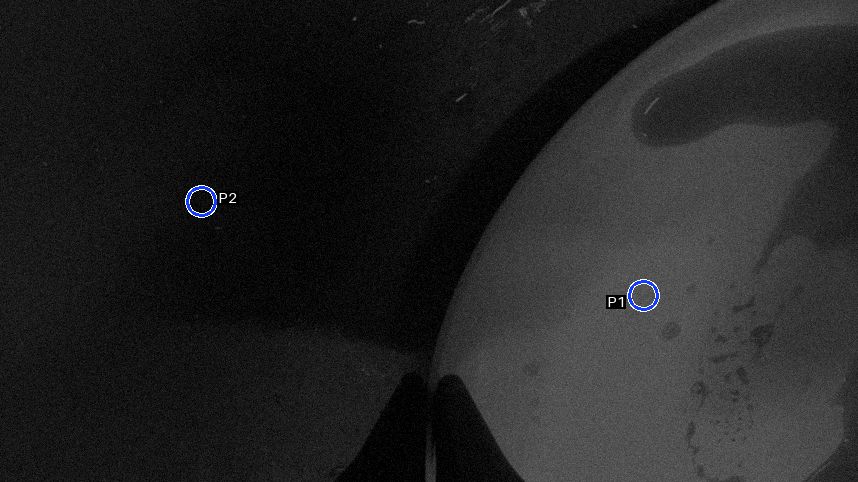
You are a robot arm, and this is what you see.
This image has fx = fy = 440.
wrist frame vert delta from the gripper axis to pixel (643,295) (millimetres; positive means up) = +13
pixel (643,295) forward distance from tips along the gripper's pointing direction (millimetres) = 20
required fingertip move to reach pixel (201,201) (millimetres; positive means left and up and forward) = +47, +40, +14
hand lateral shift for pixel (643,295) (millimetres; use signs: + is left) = -54
